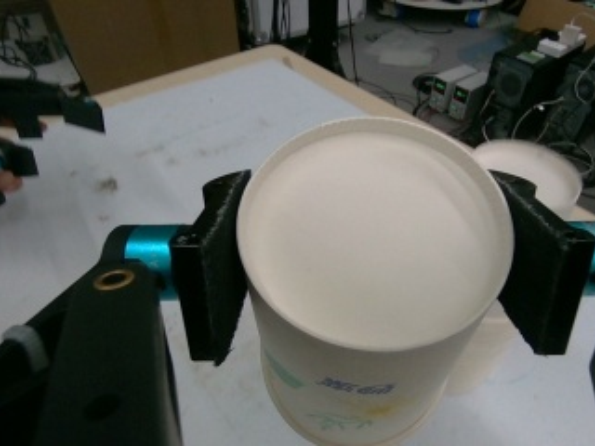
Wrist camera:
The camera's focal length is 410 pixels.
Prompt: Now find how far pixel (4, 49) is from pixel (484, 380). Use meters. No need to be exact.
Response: 2.41

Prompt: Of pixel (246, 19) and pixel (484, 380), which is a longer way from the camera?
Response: pixel (246, 19)

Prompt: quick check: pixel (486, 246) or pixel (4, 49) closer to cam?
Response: pixel (486, 246)

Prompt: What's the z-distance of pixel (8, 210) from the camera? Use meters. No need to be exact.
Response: 0.45

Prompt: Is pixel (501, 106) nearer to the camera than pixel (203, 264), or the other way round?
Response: pixel (203, 264)

